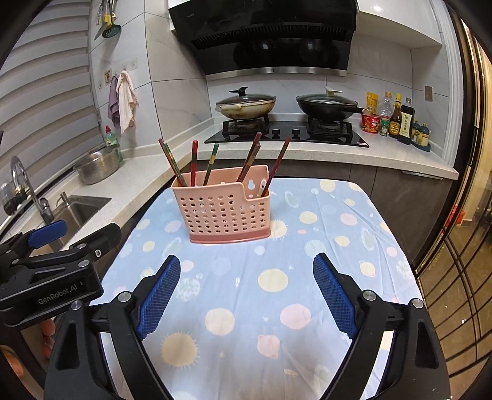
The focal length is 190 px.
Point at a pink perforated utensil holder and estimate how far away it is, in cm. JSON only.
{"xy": [226, 210], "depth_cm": 36.2}
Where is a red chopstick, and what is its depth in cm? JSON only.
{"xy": [195, 142], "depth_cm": 27.5}
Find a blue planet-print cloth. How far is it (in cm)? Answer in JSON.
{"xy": [246, 327], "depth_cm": 25.5}
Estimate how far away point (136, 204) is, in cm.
50.9
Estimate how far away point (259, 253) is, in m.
0.381
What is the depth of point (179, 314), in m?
0.275
